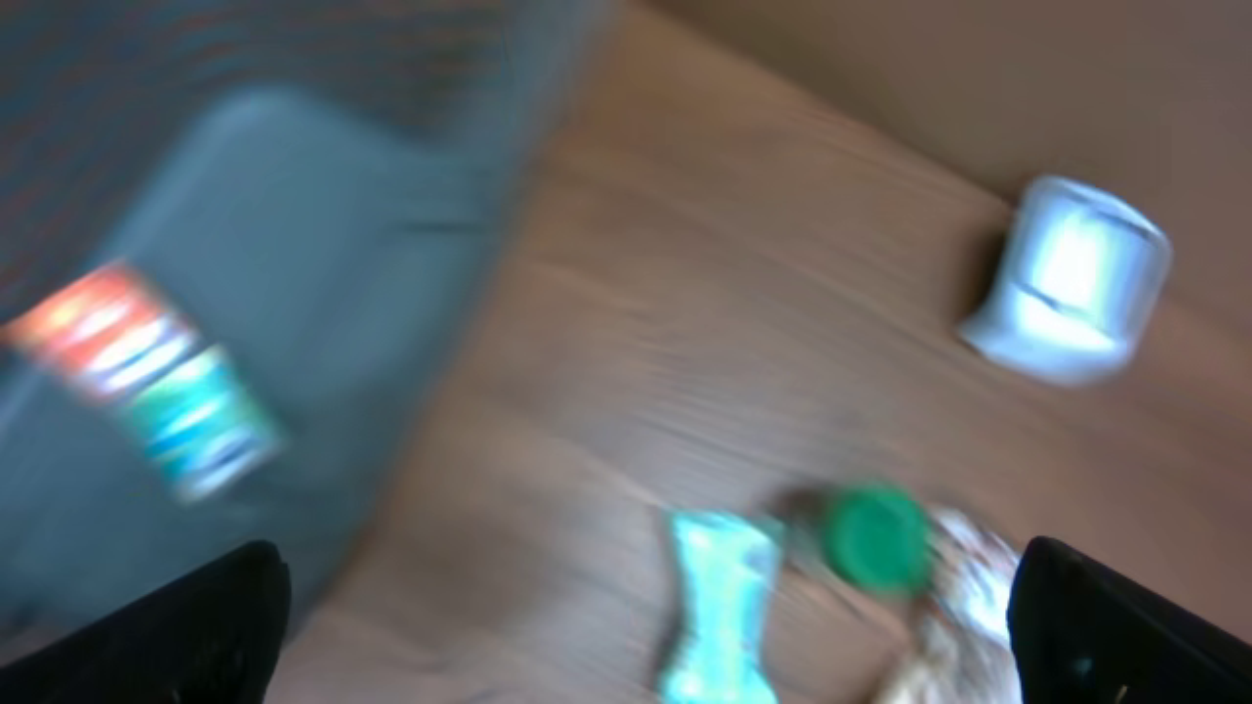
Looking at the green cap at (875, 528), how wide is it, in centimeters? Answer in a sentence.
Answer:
The span of the green cap at (875, 528) from edge to edge is 7 cm.
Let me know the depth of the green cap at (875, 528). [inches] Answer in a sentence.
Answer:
From where the picture was taken, the green cap at (875, 528) is about 15 in away.
